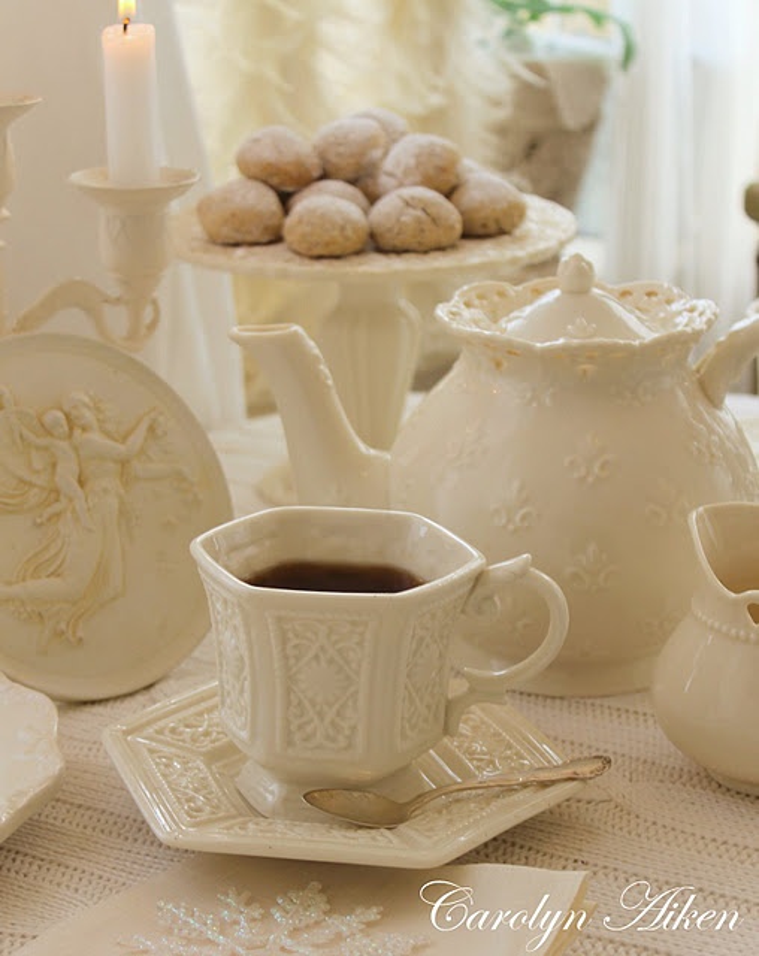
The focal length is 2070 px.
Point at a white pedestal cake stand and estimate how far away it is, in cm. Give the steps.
Location: (383, 303)
Opposite edges: (183, 259), (571, 238)
Span in the image = √((571 − 183)² + (259 − 238)²) = 389 px
Physical span ≈ 20.9 cm
Depth = focal length × physical span ÷ span in the image = 2070 × 20.9 ÷ 389 = 111.2 cm
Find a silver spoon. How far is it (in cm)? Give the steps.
Location: (399, 813)
Opposite edges: (307, 801), (608, 765)
Span in the image = √((608 − 307)² + (801 − 765)²) = 303 px
Physical span ≈ 10.1 cm
Depth = focal length × physical span ÷ span in the image = 2070 × 10.1 ÷ 303 = 69.0 cm
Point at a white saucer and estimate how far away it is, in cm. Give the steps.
Location: (224, 823)
Opposite edges: (126, 783), (574, 792)
Span in the image = √((574 − 126)² + (792 − 783)²) = 448 px
Physical span ≈ 15.2 cm
Depth = focal length × physical span ÷ span in the image = 2070 × 15.2 ÷ 448 = 70.2 cm
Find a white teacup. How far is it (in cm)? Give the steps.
Location: (350, 647)
Opposite edges: (221, 698), (538, 572)
Span in the image = √((538 − 221)² + (698 − 572)²) = 341 px
Physical span ≈ 11.3 cm
Depth = focal length × physical span ÷ span in the image = 2070 × 11.3 ÷ 341 = 68.6 cm
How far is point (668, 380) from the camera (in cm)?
80.5
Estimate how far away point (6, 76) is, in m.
0.98
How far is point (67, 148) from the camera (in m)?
1.02
